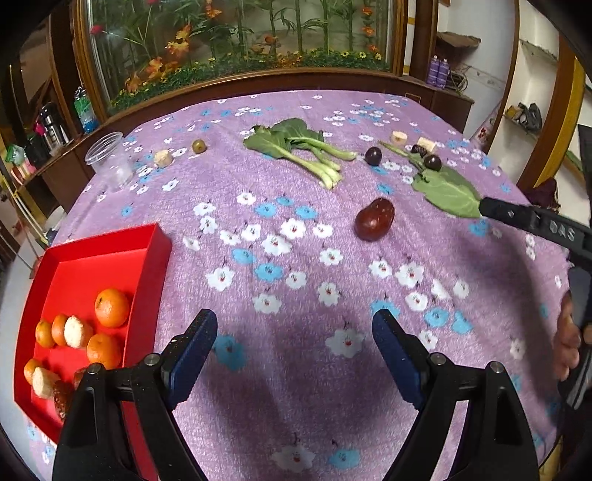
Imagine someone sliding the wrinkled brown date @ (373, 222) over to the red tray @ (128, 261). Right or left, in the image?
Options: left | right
left
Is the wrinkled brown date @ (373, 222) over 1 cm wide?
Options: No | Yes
Yes
